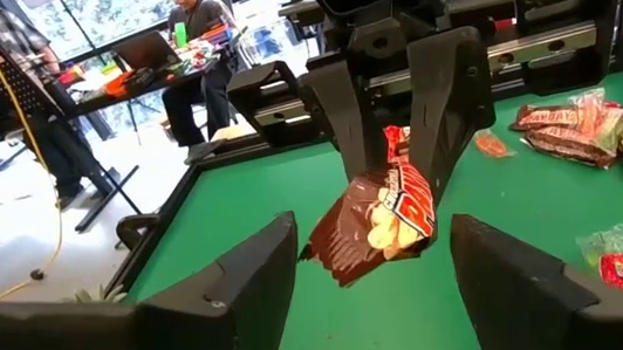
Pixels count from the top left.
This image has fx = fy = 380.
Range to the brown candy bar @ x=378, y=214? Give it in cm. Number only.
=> 10.4
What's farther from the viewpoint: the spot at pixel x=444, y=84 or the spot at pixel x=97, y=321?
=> spot at pixel x=444, y=84
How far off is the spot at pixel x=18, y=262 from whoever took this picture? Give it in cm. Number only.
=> 263.3
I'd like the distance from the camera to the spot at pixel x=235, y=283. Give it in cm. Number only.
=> 6.8
